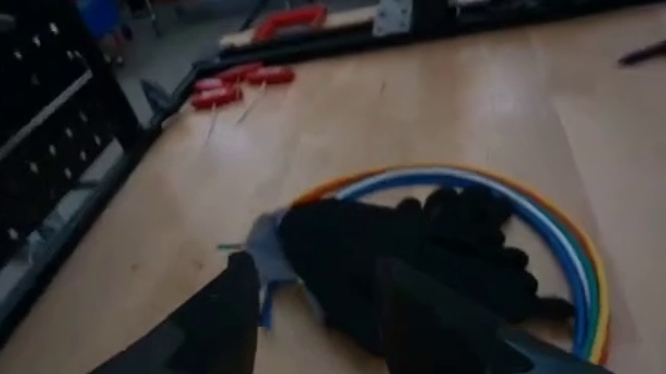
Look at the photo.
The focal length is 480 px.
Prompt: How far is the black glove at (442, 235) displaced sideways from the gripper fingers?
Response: About 10.3 centimetres right.

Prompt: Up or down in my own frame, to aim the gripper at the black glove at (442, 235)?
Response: Shift down.

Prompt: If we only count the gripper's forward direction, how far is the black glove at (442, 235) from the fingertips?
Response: That'd be 19.2 centimetres.

